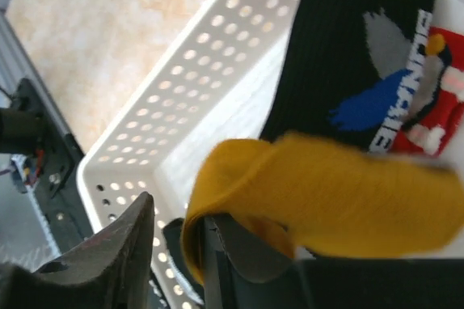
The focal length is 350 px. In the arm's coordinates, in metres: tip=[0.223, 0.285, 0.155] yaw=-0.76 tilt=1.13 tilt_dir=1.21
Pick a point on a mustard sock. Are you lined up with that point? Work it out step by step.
Mustard sock: pixel (329, 196)
Going straight down, the gripper lands at: (300, 195)
Gap right in the picture ≈ 0.057 m
Gap up in the picture ≈ 0.001 m
Picture right, in the arm's axes = (cos(yaw), sin(yaw)) = (cos(-0.76), sin(-0.76)) = (0.725, -0.689)
Picture up, in the arm's axes = (-sin(yaw), cos(yaw)) = (0.689, 0.725)
Move = gap right · picture right + gap up · picture up = 0.057 · (0.725, -0.689) + 0.001 · (0.689, 0.725) = (0.042, -0.039) m
Target = tip + move = (0.223, 0.285) + (0.042, -0.039) = (0.265, 0.246) m
Length of the move = √(0.042² + (-0.039)²) = 0.057 m
Lined up (within 0.02 m)? 0.057 ≥ 0.02, so no
